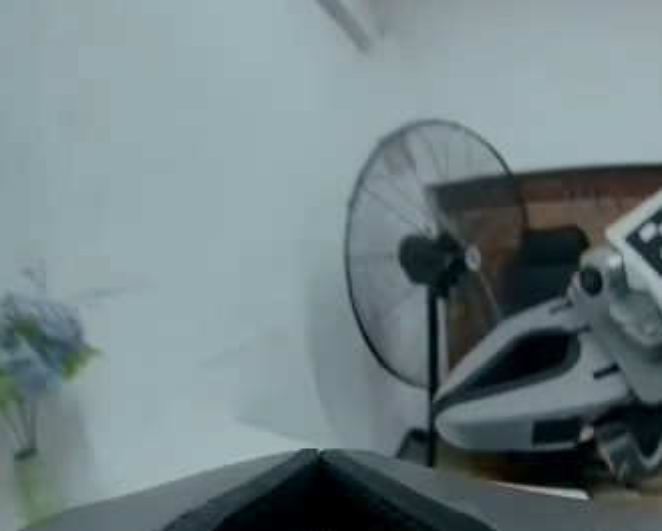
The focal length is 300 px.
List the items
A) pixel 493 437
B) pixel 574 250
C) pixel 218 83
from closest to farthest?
pixel 493 437
pixel 218 83
pixel 574 250

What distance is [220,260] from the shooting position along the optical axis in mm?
572

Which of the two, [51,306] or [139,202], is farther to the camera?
[139,202]

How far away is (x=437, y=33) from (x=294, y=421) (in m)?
1.981

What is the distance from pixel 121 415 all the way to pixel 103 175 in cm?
36.0

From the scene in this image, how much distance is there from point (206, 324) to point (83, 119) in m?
0.396

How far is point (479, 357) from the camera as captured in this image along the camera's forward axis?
7.14 inches

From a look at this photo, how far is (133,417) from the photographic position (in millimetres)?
371

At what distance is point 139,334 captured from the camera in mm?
409

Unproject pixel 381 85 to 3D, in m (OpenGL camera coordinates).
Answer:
(0.277, 0.978, -1.550)

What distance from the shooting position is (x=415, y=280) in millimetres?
977

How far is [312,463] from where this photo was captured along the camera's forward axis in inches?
3.57

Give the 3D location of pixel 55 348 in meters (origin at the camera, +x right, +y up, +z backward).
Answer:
(-0.249, -0.070, -0.208)

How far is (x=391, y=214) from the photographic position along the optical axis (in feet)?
2.722

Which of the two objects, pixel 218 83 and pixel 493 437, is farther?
pixel 218 83

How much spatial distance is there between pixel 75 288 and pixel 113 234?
3.90 inches

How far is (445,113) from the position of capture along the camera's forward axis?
57.66 inches

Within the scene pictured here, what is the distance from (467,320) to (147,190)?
95.8 centimetres

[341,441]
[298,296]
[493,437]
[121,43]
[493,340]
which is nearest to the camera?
[493,437]

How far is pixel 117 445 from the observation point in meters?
0.338

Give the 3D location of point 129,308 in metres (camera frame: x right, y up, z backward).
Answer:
(-0.303, -0.060, -0.401)

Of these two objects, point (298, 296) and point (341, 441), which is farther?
point (341, 441)

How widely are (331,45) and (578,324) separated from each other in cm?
138.7
